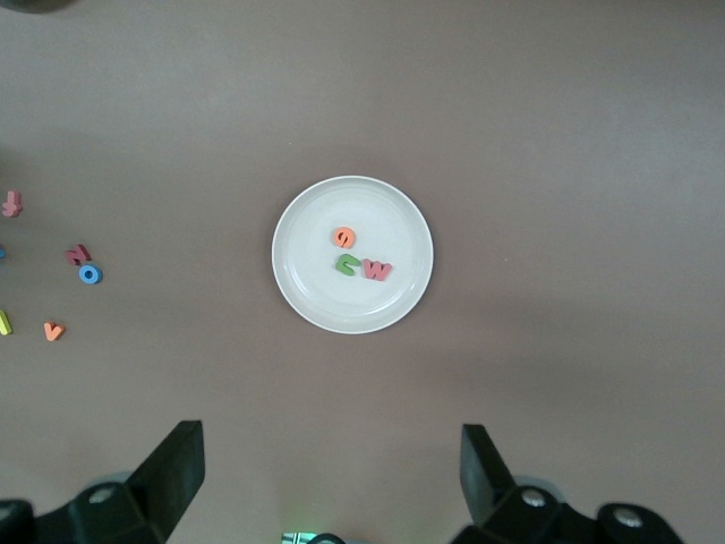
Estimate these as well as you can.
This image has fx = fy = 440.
<question>How much does the wrist need to advance for the fingertips to be even with the beige plate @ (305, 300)? Answer in a sentence.</question>
<answer>Projected onto the approach axis, the distance from the fingertips to the beige plate comes to 405 mm.</answer>
<question>The gripper needs to line up with the beige plate; what side-to-side move does that take? Answer in a sentence.</question>
<answer>With respect to the gripper tips, the lateral displacement of the beige plate is 63 mm to the left.</answer>
